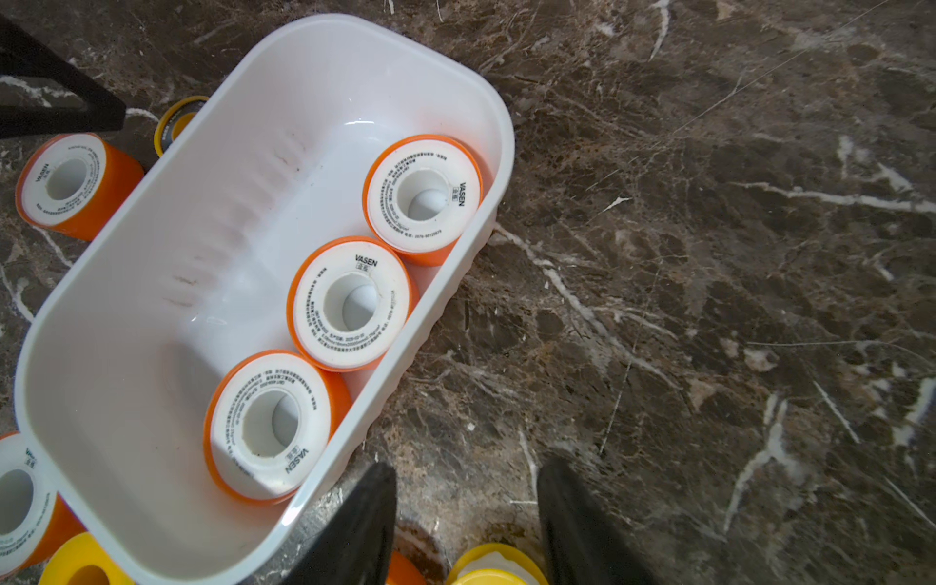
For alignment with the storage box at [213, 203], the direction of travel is left.
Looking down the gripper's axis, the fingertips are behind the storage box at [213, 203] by 13.5cm.
